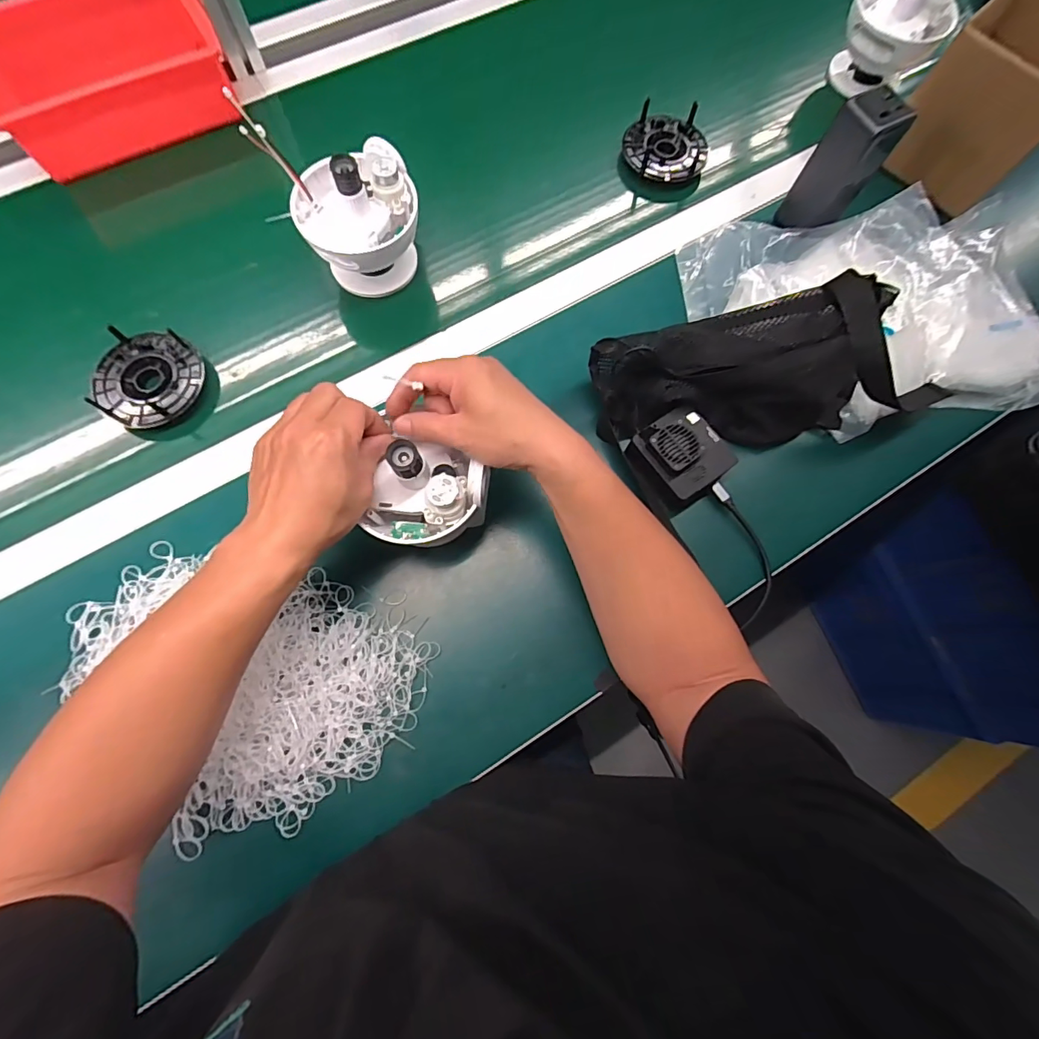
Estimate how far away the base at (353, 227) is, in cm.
48.3
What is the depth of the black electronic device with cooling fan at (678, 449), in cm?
45.8
